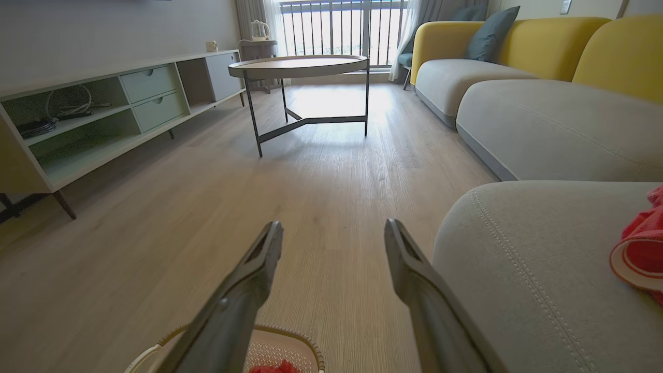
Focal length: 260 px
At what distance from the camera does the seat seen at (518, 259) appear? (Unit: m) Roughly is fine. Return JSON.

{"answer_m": 0.3}

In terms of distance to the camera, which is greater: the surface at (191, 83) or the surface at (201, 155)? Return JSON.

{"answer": "surface at (191, 83)"}

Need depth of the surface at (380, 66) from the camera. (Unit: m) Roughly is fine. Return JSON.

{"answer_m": 3.3}

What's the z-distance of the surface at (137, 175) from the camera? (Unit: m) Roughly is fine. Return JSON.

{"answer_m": 1.4}

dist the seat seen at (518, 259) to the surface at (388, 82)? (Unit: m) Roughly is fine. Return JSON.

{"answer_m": 3.3}

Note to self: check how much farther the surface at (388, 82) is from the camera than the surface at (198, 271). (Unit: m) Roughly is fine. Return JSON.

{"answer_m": 2.5}

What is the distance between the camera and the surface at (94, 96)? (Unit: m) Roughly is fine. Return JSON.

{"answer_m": 1.2}

